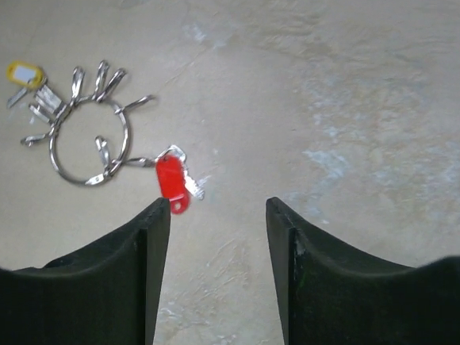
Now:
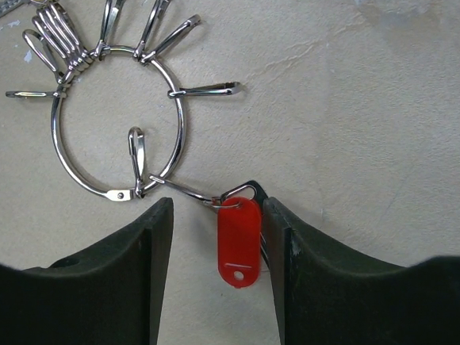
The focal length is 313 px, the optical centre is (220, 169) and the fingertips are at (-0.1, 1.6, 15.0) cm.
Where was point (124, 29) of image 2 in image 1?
[86, 88]
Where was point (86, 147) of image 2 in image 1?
[73, 161]
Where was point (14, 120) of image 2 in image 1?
[26, 160]
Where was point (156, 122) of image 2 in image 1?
[112, 132]
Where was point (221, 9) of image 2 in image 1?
[135, 63]
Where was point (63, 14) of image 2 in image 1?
[50, 90]
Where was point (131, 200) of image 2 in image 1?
[104, 180]
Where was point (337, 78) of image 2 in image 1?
[201, 77]
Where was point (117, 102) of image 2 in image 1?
[88, 128]
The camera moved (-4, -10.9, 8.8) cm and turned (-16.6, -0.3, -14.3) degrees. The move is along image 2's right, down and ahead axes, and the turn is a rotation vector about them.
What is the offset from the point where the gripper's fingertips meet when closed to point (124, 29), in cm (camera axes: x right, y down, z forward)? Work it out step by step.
Same point in image 1: (86, 88)
Lens distortion: small
Corrected for the turn = (86, 88) rotated by (16.6, 0.3, 14.3) degrees = (108, -56)
Disparity in y = -56 − 29 = -85 px
Pixels from centre = -56 − 169 = -225 px
Depth = (focal length × move down − pixels from centre × move ahead) / disparity = (313 × (-10.9) − (-225) × 8.8) / (-85) = (-3411.7 − (-1980)) / (-85) = -1431.7 / (-85) = 16.8 cm
Right of the camera = (x − centre x) × depth / focal length = (124 − 220) × 16.8 / 313 = -5.2 cm
Down from the camera = (y − centre y) × depth / focal length = (29 − 169) × 16.8 / 313 = -7.5 cm
From the fingertips = (right, down, depth) − fingertips = (-5.2, -7.5, 16.8) − (-0.1, 1.6, 15.0) = (-5.1, -9.1, 1.8) cm
Would closing now pinch that exact spot? no
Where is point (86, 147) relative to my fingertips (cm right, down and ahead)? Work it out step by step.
Same point in image 1: (73, 161)
Lens distortion: small
Corrected for the turn = (73, 161) rotated by (16.6, 0.3, 14.3) degrees = (84, 29)
Disparity in y = 29 − 147 = -118 px
Pixels from centre = 29 − 169 = -140 px
Depth = (focal length × move down − pixels from centre × move ahead) / disparity = (313 × (-10.9) − (-140) × 8.8) / (-118) = (-3411.7 − (-1232)) / (-118) = -2179.7 / (-118) = 18.5 cm
Right of the camera = (x − centre x) × depth / focal length = (86 − 220) × 18.5 / 313 = -7.9 cm
Down from the camera = (y − centre y) × depth / focal length = (147 − 169) × 18.5 / 313 = -1.3 cm
From the fingertips = (right, down, depth) − fingertips = (-7.9, -1.3, 18.5) − (-0.1, 1.6, 15.0) = (-7.8, -2.9, 3.5) cm
Would closing now pinch that exact spot? no
